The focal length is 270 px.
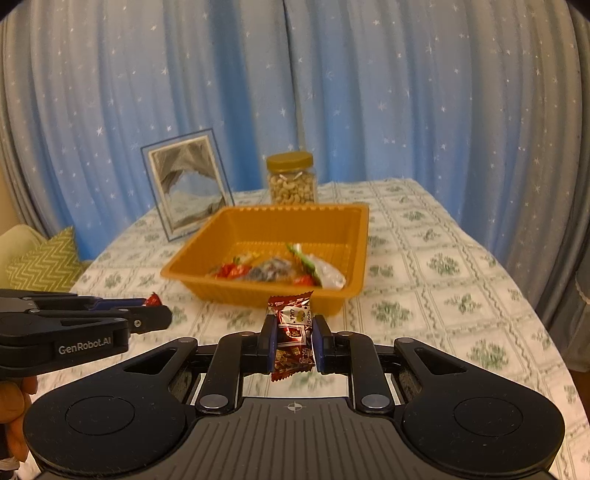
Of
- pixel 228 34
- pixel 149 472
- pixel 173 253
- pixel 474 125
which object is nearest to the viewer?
pixel 149 472

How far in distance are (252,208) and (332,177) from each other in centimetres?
42.7

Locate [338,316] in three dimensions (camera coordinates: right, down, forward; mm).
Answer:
(56, 77, 337)

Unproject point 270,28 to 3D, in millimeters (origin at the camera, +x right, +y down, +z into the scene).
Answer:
(-65, -611, 557)

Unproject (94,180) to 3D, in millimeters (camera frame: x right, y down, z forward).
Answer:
(-836, -311, 902)

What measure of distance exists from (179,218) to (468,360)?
1.895ft

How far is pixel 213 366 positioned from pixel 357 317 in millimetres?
283

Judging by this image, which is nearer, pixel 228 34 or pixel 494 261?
pixel 494 261

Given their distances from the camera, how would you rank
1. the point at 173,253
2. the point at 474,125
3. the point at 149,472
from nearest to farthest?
the point at 149,472 < the point at 173,253 < the point at 474,125

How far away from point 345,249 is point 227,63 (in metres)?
0.698

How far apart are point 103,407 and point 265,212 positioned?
45.5 cm

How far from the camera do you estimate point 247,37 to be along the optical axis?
571 mm

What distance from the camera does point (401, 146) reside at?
727 millimetres

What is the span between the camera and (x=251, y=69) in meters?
0.624

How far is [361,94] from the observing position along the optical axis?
68.4 cm

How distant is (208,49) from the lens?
0.629 m

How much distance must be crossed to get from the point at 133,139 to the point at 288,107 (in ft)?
1.822

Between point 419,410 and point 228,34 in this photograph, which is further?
point 228,34

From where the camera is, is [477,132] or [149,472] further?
[477,132]

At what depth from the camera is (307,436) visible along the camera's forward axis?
0.046 metres

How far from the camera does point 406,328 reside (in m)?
0.302

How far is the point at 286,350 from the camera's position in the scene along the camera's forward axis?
0.414 feet

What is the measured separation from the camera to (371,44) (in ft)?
1.916
